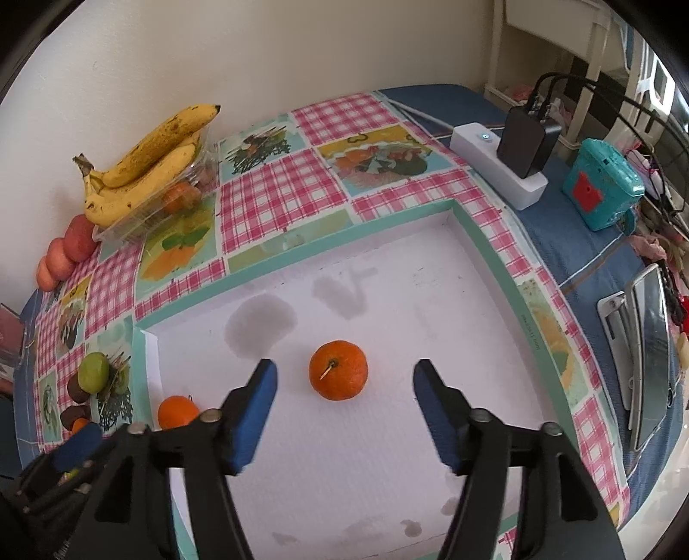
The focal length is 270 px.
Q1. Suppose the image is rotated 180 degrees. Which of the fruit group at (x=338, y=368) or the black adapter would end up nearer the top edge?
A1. the fruit group

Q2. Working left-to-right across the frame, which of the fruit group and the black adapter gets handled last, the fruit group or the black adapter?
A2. the black adapter

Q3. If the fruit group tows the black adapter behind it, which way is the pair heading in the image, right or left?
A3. left

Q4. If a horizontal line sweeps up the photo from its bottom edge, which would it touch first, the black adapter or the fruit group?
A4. the fruit group

